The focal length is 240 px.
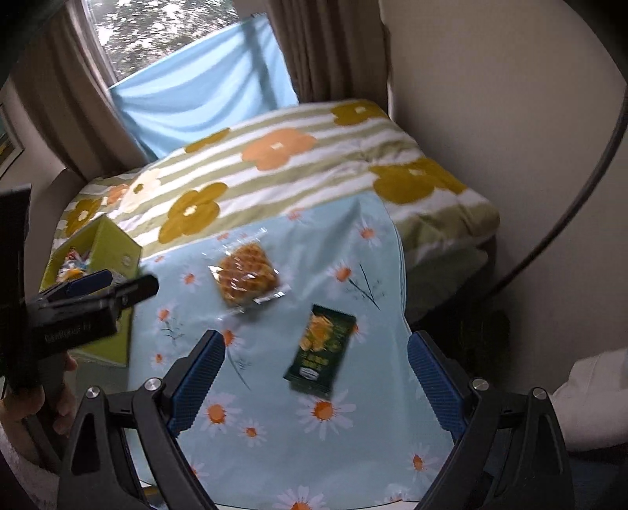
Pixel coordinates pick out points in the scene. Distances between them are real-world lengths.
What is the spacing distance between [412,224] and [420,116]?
31.09 inches

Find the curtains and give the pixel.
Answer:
(326, 51)

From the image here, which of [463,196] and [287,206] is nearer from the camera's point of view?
[463,196]

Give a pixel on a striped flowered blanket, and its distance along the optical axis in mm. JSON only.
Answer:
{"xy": [275, 173], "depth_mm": 798}

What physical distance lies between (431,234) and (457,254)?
4.56 inches

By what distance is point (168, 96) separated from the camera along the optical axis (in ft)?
3.308

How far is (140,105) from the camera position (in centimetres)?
96.9

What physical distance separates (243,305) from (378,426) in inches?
9.24

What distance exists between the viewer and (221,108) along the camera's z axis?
1198mm

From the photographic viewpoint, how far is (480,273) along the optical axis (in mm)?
651

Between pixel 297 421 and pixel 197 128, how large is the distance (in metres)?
1.665

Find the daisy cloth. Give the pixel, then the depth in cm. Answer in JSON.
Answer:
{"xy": [275, 439], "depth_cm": 22.5}

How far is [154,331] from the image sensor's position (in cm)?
33.1

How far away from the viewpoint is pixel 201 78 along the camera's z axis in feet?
3.262

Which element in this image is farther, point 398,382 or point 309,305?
point 309,305

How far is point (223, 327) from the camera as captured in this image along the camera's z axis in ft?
1.035

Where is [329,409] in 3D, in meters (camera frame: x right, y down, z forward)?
(0.017, 0.161, 0.238)

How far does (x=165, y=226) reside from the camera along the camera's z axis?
0.780m

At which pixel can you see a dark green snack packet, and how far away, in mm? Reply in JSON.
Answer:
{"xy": [320, 349], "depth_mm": 271}

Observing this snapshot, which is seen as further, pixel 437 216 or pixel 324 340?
pixel 437 216

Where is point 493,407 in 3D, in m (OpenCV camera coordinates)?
(0.059, 0.047, 0.053)
